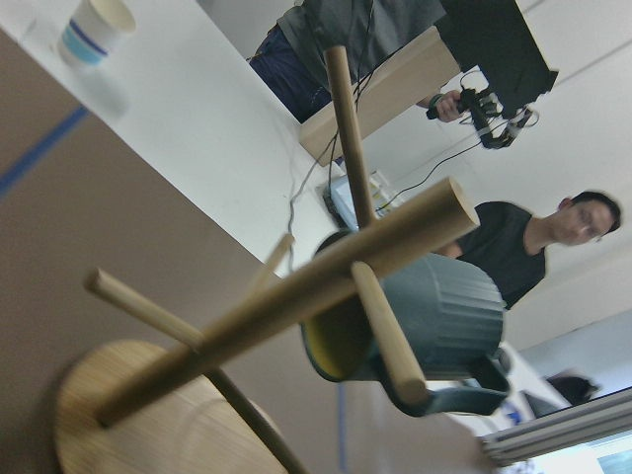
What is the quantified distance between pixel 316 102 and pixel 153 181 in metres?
0.946

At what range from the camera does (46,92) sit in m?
0.421

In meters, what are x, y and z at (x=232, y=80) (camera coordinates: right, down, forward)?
(-0.180, -0.342, 0.987)

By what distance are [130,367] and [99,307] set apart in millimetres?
57

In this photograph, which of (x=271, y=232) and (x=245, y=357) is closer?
(x=245, y=357)

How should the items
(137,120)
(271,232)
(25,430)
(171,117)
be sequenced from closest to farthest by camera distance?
1. (25,430)
2. (137,120)
3. (171,117)
4. (271,232)

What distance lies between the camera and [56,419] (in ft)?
0.969

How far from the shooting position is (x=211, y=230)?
51.5 centimetres

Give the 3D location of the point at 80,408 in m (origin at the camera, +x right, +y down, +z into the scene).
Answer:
(-0.157, 0.112, 0.304)

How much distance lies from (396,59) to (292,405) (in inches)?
31.52

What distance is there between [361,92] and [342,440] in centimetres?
76.7

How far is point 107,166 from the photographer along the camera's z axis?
1.435 ft

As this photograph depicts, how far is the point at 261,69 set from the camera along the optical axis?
1.325 metres

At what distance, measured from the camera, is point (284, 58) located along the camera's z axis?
131.8cm

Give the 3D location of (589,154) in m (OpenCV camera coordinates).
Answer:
(1.417, -0.443, 2.382)

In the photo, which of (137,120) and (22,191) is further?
(137,120)

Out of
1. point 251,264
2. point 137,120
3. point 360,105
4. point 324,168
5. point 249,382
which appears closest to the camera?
point 249,382

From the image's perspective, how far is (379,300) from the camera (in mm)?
180

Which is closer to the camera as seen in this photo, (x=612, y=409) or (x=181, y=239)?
(x=181, y=239)

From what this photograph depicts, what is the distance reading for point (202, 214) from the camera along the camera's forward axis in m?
0.514

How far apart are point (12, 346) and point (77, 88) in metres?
0.393

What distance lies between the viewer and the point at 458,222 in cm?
19.3

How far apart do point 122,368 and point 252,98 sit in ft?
2.635
